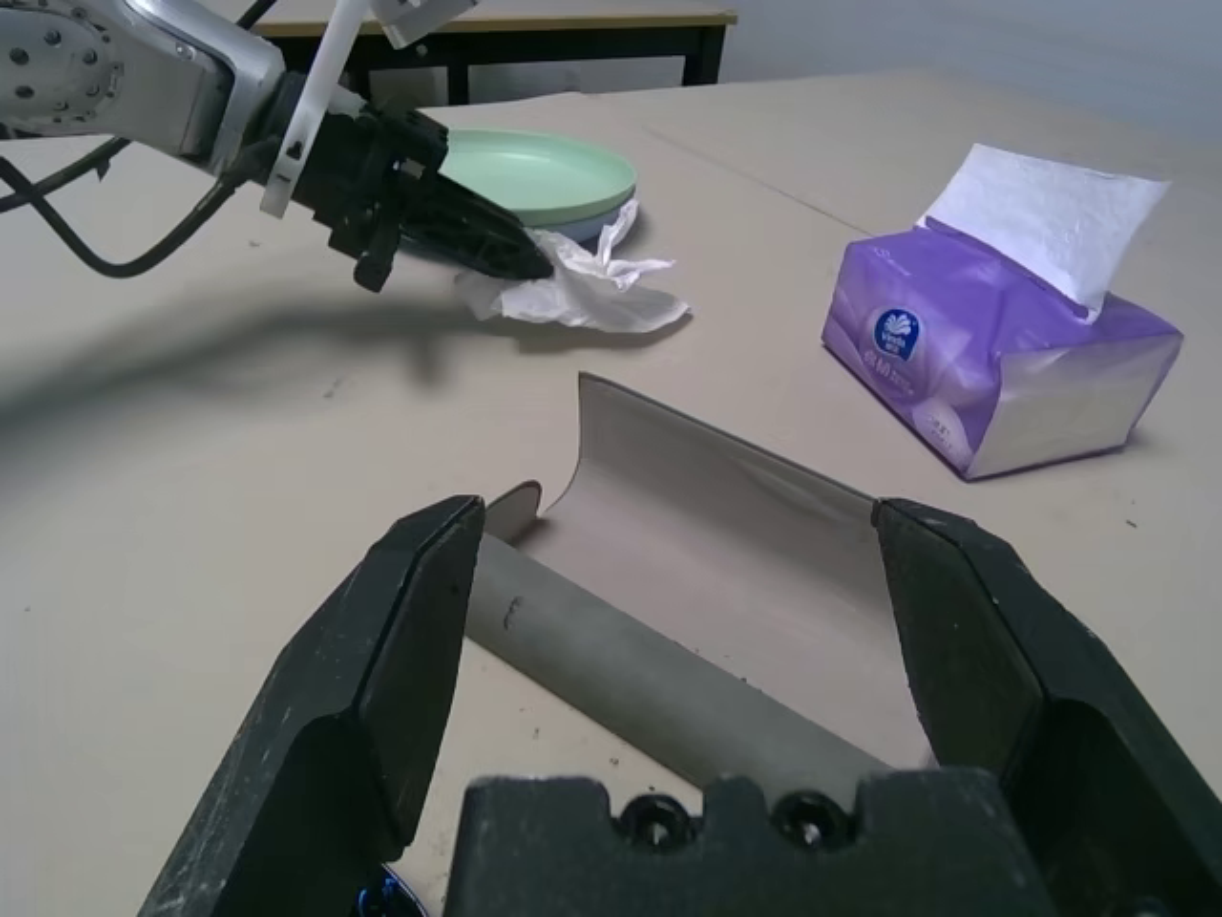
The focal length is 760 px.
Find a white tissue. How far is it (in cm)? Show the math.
Pixel: (592, 291)
Edges: (479, 317), (659, 260)
Size in pixels = √((659 − 479)² + (317 − 260)²) = 189 px
True size ≈ 10.2 cm
Depth = focal length × true size / size in pixels = 760 × 10.2 / 189 = 41.0 cm
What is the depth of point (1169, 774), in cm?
6.8
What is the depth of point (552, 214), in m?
0.429
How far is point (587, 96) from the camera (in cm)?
80.4
